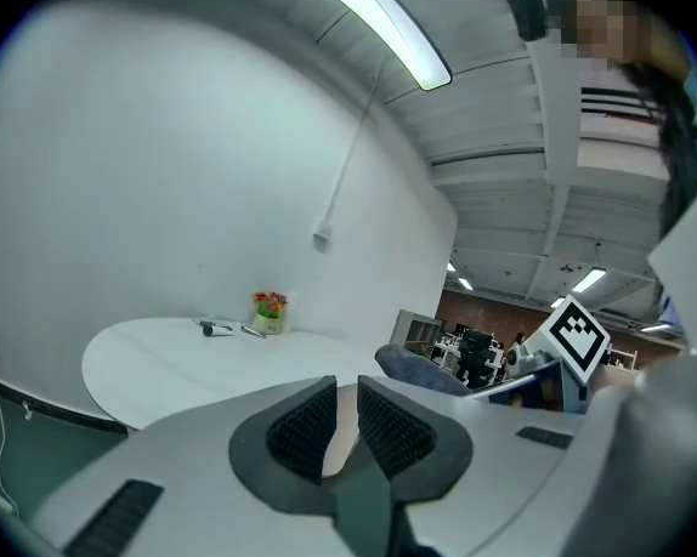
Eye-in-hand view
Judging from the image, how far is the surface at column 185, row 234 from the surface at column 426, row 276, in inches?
roughly 79.6 in
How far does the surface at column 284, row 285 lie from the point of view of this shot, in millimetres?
924 mm, roughly.
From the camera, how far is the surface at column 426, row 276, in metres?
I'd say 1.915 m.
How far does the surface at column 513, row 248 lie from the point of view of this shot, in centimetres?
That's 244.0 cm.
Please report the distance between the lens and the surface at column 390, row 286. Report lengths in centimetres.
Estimated at 151.0 cm.
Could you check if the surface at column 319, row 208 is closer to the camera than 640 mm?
no
